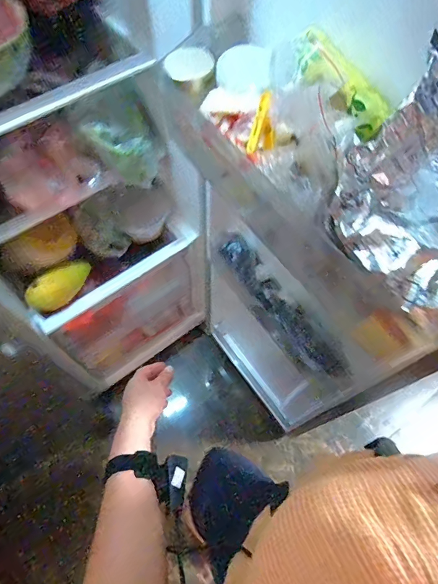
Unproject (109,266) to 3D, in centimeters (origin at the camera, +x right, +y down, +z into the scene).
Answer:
(-27.2, -6.2, 94.8)

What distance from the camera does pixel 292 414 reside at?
1172 mm

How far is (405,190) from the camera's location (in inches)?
12.61

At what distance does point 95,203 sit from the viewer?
0.87 metres

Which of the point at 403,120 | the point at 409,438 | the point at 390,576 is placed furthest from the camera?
the point at 409,438

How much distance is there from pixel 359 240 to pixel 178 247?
72.8 centimetres

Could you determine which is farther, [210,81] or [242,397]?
[242,397]

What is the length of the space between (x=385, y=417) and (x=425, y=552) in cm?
128.6

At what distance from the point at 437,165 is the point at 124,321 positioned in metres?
1.10

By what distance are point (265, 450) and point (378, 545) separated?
1215 mm

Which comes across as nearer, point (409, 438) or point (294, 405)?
point (294, 405)

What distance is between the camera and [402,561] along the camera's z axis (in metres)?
0.20

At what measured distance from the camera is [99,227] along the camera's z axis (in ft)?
2.94

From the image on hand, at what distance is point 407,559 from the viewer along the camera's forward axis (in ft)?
0.67

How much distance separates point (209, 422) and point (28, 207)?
994mm

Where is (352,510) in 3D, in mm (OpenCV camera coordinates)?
(87, 142, 248)

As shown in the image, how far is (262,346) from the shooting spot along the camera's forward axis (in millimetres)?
1263

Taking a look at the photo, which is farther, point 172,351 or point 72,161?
point 172,351

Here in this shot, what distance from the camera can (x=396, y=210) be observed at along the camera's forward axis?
32.1 cm

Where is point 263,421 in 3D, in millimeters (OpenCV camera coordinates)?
(160, 469, 1376)

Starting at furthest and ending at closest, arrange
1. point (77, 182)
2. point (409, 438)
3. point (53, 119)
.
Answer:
point (409, 438) > point (77, 182) > point (53, 119)

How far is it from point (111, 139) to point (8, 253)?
1.072 ft

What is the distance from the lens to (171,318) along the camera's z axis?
52.31 inches
